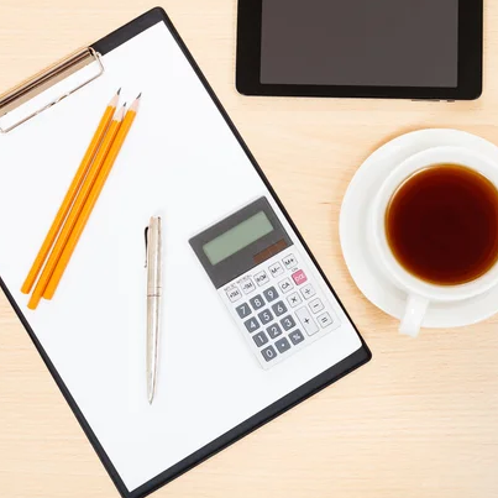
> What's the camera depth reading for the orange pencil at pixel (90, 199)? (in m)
~0.941 meters
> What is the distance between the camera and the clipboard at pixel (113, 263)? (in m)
~0.944 meters
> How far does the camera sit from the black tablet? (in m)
~0.927 meters
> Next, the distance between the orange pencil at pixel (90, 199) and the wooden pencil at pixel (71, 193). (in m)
~0.018 meters
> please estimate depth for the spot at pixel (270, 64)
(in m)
~0.936 meters
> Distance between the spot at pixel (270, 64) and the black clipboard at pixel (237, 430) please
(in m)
~0.289 meters
